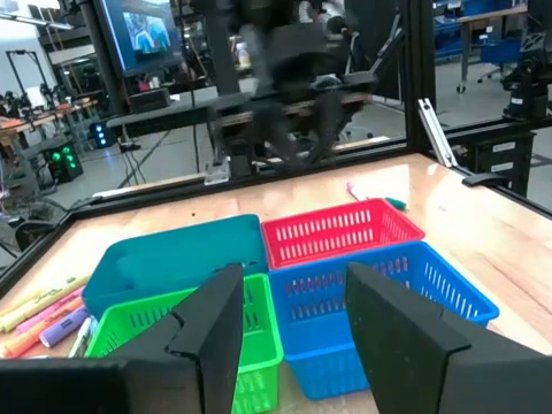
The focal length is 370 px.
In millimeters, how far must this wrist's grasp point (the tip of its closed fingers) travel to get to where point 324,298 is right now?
262

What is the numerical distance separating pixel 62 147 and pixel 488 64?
5.042 meters

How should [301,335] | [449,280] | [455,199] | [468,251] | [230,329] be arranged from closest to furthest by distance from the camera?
[230,329] < [449,280] < [301,335] < [468,251] < [455,199]

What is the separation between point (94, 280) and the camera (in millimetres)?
376

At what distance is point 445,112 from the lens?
358.9cm

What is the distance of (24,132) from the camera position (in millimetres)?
3470

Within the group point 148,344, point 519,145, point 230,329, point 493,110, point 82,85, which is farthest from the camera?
point 82,85

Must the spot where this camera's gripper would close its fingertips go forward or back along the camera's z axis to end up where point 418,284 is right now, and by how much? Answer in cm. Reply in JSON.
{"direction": "forward", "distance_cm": 24.5}

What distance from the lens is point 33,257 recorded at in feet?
1.927

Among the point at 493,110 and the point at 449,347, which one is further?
the point at 493,110

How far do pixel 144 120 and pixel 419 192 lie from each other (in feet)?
2.685

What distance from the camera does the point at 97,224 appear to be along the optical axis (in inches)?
27.45

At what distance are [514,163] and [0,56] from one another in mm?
4827

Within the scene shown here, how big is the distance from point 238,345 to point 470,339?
0.053 m

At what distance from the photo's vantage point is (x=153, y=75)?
1.175 meters

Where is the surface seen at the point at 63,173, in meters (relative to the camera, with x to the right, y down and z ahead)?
(-2.151, -0.344, 3.641)

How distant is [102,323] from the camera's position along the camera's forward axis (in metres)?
0.315

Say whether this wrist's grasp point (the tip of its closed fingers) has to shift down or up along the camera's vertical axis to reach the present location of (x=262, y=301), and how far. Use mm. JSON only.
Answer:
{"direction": "down", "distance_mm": 67}

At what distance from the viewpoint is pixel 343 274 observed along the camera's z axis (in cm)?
35.2

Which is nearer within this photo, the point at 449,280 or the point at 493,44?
the point at 449,280

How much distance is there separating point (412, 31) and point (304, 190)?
0.346 metres

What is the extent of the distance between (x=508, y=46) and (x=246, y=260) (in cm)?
517.2

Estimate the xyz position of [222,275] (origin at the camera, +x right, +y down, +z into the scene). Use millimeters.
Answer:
(-14, 18, 96)

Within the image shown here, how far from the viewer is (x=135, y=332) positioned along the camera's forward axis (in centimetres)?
34.0

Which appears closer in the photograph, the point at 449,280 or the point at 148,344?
the point at 148,344

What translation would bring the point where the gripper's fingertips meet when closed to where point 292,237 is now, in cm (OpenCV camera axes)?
(1.5, 1.7, 34.8)

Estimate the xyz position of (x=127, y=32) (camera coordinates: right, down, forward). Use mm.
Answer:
(-431, -503, 1051)
